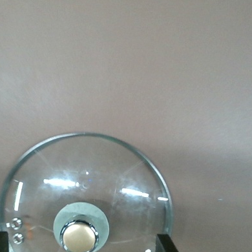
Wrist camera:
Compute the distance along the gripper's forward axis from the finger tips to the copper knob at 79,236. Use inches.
About 4.9 inches.

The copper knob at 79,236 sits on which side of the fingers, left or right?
Left.

